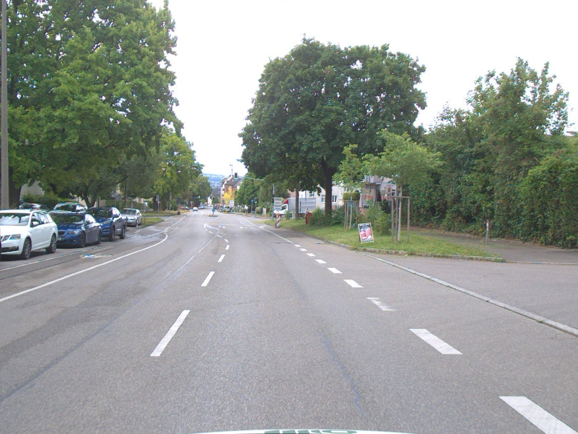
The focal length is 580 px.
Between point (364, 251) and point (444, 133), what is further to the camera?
point (444, 133)

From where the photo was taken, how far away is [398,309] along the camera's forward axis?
9616mm

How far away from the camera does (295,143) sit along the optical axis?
42.9 meters

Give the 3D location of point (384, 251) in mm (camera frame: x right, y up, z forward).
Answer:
(3715, -1275, 22780)

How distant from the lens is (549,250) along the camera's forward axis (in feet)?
67.2

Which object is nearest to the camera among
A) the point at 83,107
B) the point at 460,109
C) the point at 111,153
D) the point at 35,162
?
the point at 83,107

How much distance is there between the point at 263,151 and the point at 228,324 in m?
34.5

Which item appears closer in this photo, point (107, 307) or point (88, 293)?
point (107, 307)

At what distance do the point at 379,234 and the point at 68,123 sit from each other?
52.9ft

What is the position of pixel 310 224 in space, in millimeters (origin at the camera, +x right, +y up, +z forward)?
(1768, -574, 47542)

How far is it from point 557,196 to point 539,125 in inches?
160

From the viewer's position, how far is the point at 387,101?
1660 inches

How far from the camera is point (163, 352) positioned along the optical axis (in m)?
6.66

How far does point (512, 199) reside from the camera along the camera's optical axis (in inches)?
999

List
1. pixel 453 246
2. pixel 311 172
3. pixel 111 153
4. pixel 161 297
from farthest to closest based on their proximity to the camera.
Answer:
pixel 311 172 > pixel 111 153 > pixel 453 246 > pixel 161 297

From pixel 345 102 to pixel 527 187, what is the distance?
21748mm

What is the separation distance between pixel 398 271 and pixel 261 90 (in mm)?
31931

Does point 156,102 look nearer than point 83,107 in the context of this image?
No

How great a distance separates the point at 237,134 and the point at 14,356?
39.6 meters

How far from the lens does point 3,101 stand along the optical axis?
1095 inches

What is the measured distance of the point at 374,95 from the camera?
42.6m

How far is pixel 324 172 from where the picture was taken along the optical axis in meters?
47.6

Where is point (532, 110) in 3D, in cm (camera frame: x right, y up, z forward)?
(952, 395, 2292)
